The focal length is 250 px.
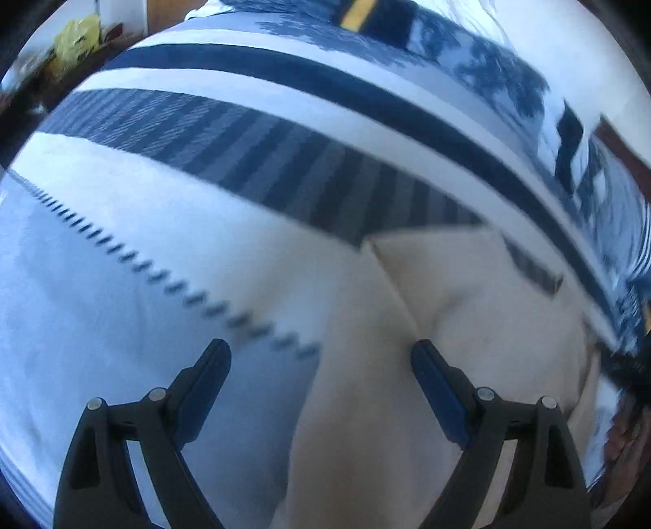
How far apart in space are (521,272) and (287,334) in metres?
0.25

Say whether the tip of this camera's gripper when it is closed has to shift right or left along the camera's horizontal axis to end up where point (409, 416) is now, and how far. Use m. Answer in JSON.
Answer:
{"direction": "right", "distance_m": 0.049}

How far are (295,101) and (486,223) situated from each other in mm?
236

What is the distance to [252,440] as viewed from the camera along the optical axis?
11.0 cm

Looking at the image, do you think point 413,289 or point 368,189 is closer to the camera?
point 413,289

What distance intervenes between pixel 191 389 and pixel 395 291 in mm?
120

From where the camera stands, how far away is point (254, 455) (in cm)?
10.6

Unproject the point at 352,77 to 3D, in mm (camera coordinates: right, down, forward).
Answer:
(42, -263, 263)

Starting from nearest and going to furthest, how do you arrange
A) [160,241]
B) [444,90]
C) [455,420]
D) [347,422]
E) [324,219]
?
[455,420] < [347,422] < [160,241] < [324,219] < [444,90]

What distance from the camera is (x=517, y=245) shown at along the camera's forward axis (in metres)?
0.23

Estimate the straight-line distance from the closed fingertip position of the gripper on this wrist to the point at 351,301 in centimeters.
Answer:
2.9

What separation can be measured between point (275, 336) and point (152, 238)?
0.337 feet

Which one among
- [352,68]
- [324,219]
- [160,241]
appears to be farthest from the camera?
[352,68]

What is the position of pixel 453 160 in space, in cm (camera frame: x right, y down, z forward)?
(15.6, -13.1, 24.3)

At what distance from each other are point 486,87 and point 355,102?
0.48m

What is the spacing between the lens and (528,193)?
0.951 feet

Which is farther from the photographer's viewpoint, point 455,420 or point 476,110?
point 476,110

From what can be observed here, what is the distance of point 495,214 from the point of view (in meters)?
0.23

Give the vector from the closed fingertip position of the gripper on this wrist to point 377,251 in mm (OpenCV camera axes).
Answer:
(37, -48, 28)

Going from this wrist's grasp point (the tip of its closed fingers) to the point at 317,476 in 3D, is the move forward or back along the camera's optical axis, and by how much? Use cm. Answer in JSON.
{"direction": "back", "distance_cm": 3.2}

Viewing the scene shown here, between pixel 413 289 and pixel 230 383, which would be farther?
pixel 413 289

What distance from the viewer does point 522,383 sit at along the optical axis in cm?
14.2

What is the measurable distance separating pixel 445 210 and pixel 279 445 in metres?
0.22

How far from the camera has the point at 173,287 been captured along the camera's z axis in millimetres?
129

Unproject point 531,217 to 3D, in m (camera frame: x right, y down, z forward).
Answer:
(0.311, -0.080, 0.264)

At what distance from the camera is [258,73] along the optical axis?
225 mm

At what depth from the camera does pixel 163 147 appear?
0.16m
